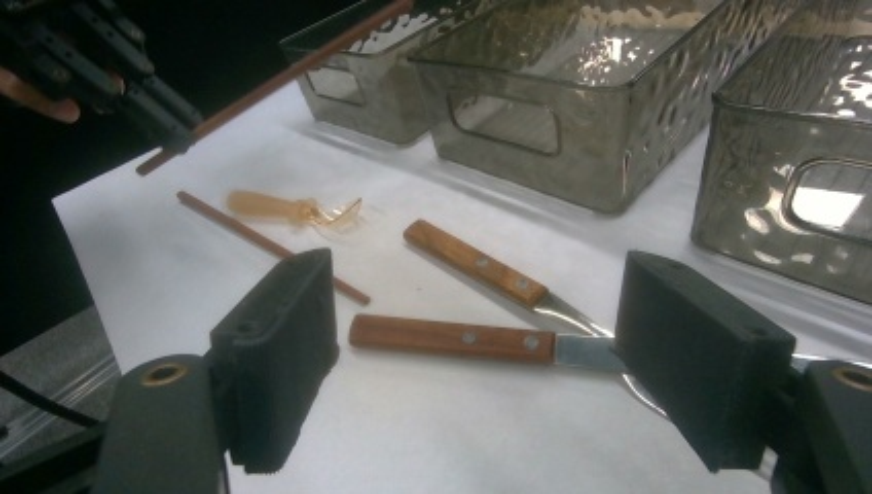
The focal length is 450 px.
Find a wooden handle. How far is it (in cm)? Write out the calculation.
Position in the image: (379, 332)
Edges: (350, 329), (551, 347)
Size in the image = sqrt((551 - 350)**2 + (347 - 329)**2) = 202 px
Real size ~ 9.5 cm
Distance = focal length * real size / size in the image = 450 * 9.5 / 202 = 21.2 cm
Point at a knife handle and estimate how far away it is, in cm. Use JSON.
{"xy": [513, 283], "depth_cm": 21.7}
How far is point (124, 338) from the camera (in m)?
0.271
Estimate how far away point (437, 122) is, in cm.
31.1
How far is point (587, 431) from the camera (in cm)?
16.9
